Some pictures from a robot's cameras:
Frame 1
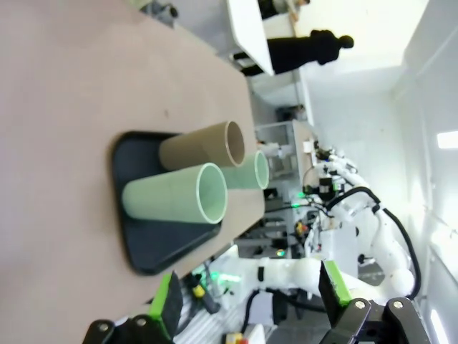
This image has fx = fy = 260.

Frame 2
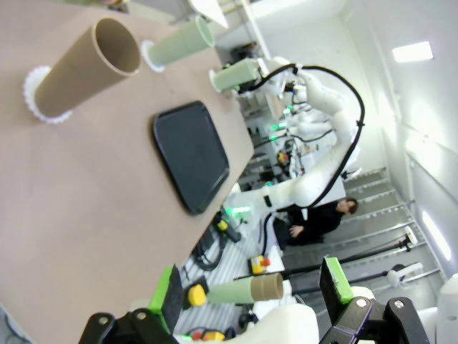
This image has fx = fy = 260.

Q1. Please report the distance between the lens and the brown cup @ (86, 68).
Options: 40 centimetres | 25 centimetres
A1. 25 centimetres

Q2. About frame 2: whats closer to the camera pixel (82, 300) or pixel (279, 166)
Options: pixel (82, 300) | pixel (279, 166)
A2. pixel (82, 300)

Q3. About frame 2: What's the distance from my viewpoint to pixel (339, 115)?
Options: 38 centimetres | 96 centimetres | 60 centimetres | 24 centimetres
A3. 96 centimetres

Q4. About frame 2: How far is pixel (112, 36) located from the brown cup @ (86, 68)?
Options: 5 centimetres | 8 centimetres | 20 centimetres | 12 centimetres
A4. 8 centimetres

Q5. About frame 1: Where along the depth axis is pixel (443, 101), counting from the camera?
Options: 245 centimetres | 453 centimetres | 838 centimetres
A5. 245 centimetres

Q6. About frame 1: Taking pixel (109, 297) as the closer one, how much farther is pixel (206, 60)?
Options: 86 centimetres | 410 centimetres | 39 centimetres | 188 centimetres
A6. 39 centimetres

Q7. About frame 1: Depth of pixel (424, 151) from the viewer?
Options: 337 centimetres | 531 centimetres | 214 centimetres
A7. 337 centimetres

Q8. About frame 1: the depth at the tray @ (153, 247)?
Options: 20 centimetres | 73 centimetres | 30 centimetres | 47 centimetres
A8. 47 centimetres

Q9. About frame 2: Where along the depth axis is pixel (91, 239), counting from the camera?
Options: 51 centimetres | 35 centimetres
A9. 35 centimetres

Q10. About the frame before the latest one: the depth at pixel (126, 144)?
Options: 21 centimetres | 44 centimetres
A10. 44 centimetres

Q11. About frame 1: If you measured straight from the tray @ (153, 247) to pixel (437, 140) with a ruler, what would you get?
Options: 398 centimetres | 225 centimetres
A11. 398 centimetres

